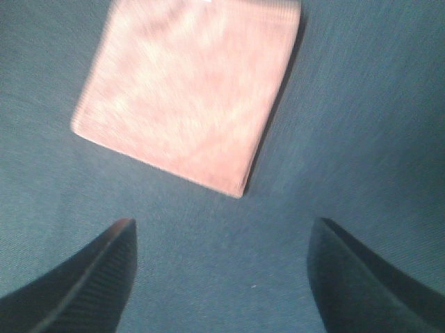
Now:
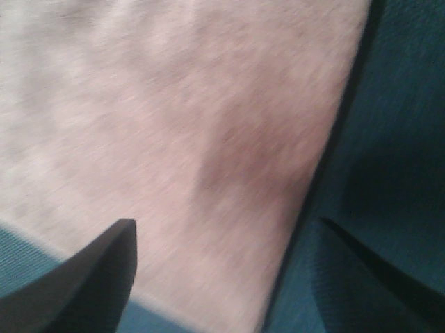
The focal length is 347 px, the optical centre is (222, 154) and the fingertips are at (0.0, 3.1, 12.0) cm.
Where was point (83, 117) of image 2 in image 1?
[154, 77]
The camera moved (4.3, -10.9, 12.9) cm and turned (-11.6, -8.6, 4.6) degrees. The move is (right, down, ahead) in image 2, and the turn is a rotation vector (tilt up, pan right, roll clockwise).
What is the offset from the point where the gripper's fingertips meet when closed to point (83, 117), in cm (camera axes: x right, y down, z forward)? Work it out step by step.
Same point in image 1: (154, 77)
Lens distortion: small
Corrected for the turn = (154, 77) rotated by (11.6, 8.6, -4.6) degrees = (195, 5)
Shift in x = 195 - 83 = 112 px
Pixels from centre = 195 - 222 = -27 px
Depth = (focal length * move right - pixels from centre * move ahead) / shift = (347 * 4.3 - (-27) * 12.9) / 112 = (1492.1 - (-348.3)) / 112 = 1840.4 / 112 = 16.4 cm
Right of the camera = (x - centre x) * depth / focal length = (83 - 222) * 16.4 / 347 = -6.6 cm
Down from the camera = (y - centre y) * depth / focal length = (117 - 154) * 16.4 / 347 = -1.7 cm
From the fingertips = (right, down, depth) - fingertips = (-6.6, -1.7, 16.4) - (0.0, 3.1, 12.0) = (-6.6, -4.8, 4.4) cm
Would the fingertips close on that exact spot? no
